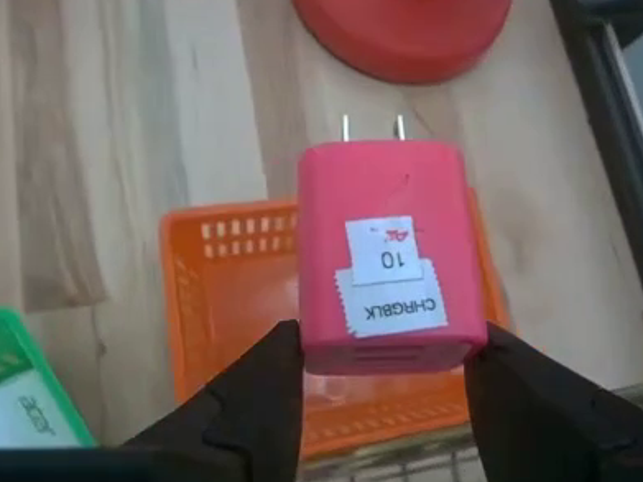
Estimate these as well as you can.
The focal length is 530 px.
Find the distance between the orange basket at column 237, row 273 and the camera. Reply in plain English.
The orange basket at column 237, row 273 has a depth from the camera of 28.5 centimetres.
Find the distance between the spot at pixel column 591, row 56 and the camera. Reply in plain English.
The spot at pixel column 591, row 56 has a depth from the camera of 35.4 centimetres.
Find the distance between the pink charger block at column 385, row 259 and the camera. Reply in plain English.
The pink charger block at column 385, row 259 has a depth from the camera of 9.2 centimetres.
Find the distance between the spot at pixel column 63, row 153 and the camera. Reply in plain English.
The spot at pixel column 63, row 153 has a depth from the camera of 29.3 centimetres.
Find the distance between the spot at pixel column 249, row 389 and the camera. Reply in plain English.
The spot at pixel column 249, row 389 has a depth from the camera of 7.5 centimetres.
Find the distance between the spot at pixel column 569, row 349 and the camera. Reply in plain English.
The spot at pixel column 569, row 349 has a depth from the camera of 31.3 centimetres.
